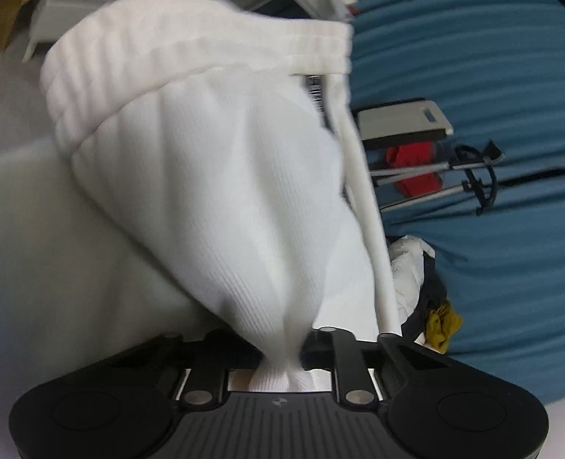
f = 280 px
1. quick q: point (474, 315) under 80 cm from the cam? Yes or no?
no
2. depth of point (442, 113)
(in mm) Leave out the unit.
896
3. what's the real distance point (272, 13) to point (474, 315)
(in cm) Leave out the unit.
208.2
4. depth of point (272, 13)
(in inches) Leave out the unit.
50.1
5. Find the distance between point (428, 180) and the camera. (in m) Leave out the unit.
1.189
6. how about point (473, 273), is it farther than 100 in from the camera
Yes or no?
no
